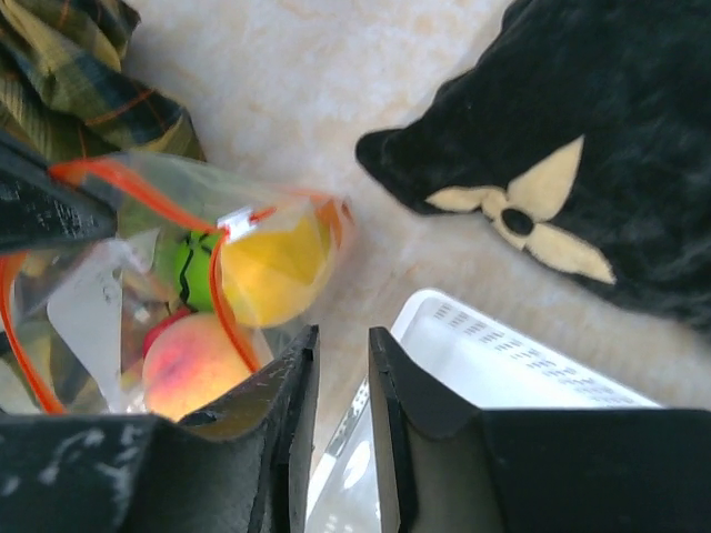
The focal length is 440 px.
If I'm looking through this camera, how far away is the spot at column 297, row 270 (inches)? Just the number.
9.3
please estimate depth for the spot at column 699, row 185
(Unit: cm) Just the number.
26.3
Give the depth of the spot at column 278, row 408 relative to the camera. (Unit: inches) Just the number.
3.1
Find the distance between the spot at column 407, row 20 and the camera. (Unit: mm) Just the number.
488
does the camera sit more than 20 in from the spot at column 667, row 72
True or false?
false
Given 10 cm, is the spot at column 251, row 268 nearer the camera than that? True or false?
false
